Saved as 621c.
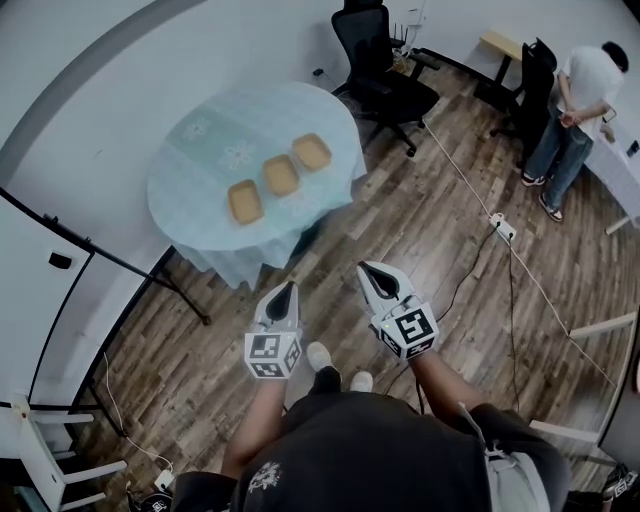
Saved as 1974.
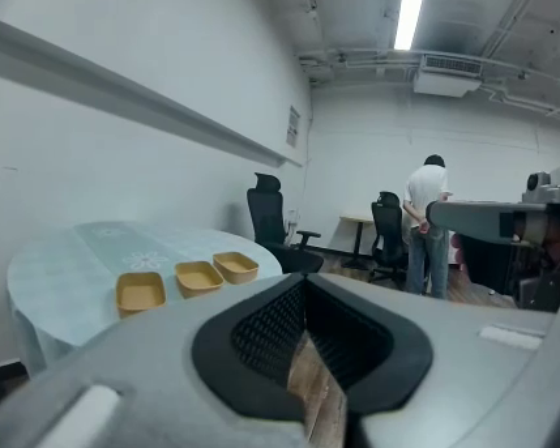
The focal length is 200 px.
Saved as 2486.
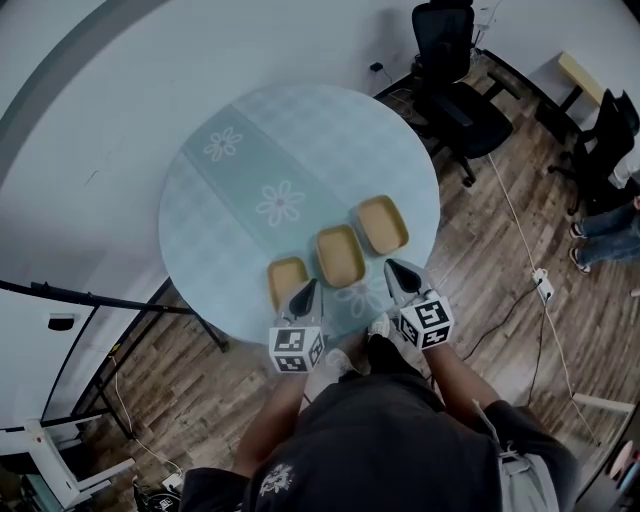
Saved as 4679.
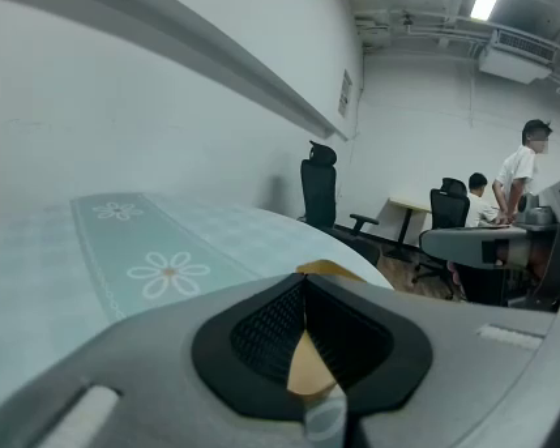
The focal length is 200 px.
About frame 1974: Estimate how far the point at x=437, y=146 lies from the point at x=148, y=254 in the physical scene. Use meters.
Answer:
3.82 m.
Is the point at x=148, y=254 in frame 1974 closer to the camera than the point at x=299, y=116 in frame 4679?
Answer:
Yes.
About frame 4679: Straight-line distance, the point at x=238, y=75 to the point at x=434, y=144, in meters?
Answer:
2.82 m.
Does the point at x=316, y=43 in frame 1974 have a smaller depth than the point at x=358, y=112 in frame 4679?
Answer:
Yes.
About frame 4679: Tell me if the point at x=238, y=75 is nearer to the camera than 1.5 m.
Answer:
Yes.
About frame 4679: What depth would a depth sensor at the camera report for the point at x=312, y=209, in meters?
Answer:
1.40 m.
